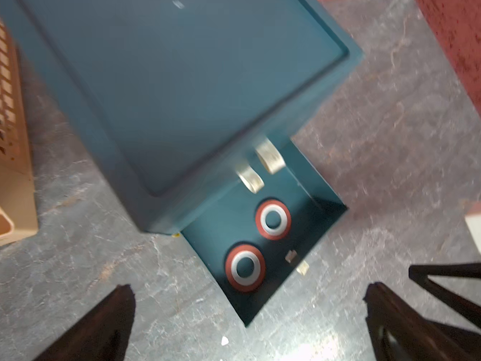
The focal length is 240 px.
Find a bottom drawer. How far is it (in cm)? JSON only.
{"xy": [253, 234], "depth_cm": 34.5}
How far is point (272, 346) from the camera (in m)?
0.312
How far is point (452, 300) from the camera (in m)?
0.236
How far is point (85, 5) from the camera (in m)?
0.150
